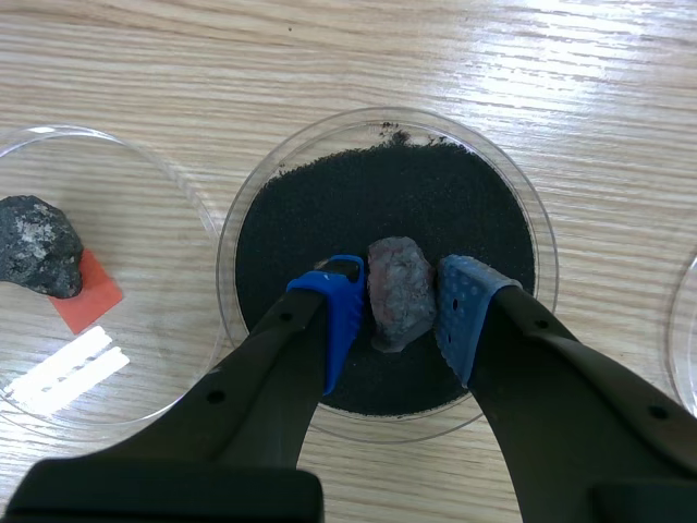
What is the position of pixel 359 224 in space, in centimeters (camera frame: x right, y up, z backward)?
(0.2, 1.3, -13.0)

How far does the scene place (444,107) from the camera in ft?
0.41

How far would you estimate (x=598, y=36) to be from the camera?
12.2 cm

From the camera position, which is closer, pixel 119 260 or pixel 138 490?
pixel 138 490

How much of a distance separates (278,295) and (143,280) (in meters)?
0.04

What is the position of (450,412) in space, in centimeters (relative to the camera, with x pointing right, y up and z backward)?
(3.2, -4.6, -13.8)

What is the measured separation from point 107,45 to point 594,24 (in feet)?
0.47

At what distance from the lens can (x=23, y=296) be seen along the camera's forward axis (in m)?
0.14

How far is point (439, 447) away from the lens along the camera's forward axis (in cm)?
14.0

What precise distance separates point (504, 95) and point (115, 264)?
131 millimetres

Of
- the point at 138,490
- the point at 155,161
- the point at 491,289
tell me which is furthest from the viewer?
the point at 155,161

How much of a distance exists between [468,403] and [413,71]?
0.10 m

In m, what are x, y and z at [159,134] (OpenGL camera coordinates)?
(-0.059, 0.042, -0.131)

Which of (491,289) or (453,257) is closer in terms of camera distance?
(491,289)

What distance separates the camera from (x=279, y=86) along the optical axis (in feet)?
0.42

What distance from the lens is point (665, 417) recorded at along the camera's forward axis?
7.0 cm

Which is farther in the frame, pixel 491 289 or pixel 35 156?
pixel 35 156

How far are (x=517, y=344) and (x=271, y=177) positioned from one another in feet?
0.28

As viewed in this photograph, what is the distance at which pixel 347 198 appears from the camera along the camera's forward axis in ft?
0.42

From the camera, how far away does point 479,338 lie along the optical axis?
118 millimetres

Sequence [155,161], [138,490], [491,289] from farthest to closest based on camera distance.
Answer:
[155,161] > [491,289] > [138,490]

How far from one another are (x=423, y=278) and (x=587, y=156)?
61mm

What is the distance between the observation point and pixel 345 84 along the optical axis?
0.13m
